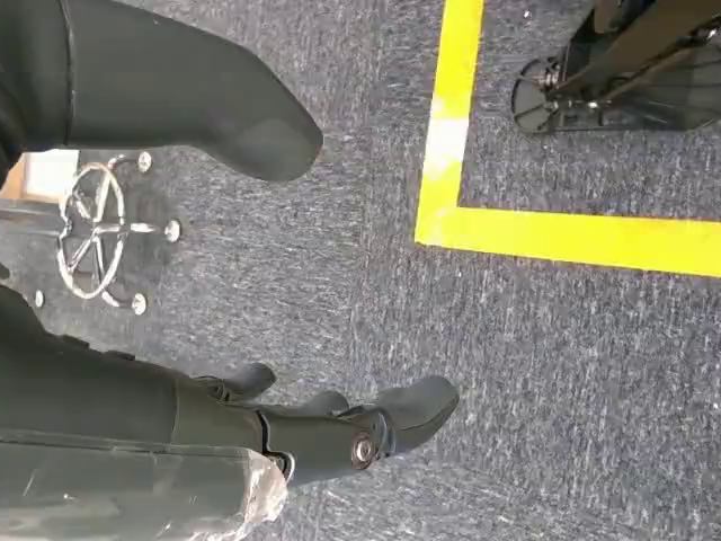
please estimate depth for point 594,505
58.9 centimetres.
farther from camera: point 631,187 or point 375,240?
Point 375,240 is the farther one.
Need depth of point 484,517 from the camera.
The camera is 65.4 centimetres from point 484,517.
